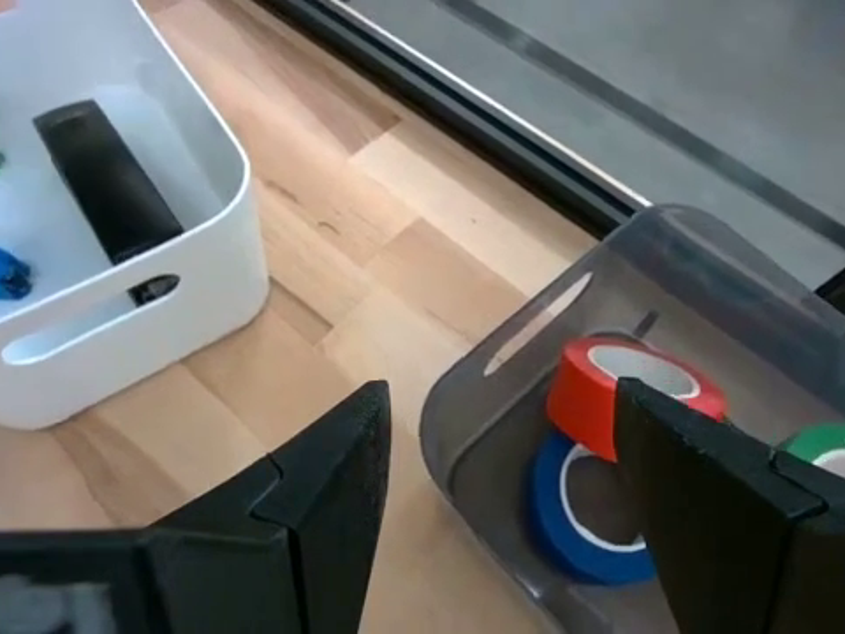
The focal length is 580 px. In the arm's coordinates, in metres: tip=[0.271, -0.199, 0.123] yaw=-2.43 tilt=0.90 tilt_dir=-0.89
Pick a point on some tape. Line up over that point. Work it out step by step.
Tape: at (585, 402)
Going straight down, the gripper lands at: (472, 537)
Error right in the image ~ 0.036 m
Error up in the image ~ 0.036 m
Image right, in the arm's axes = (cos(yaw), sin(yaw)) = (cos(-2.43), sin(-2.43)) = (-0.757, -0.653)
Image up, in the arm's axes = (-sin(yaw), cos(yaw)) = (0.653, -0.757)
Move = error right * image right + error up * image up = 0.036 * (-0.757, -0.653) + 0.036 * (0.653, -0.757) = (-0.004, -0.051) m
Goal = tip + move = (0.271, -0.199) + (-0.004, -0.051) = (0.267, -0.250) m
Length of the move = sqrt((-0.004)**2 + (-0.051)**2) = 0.051 m
Lined up to begin with (within 0.02 m)? 0.051 >= 0.02, so no
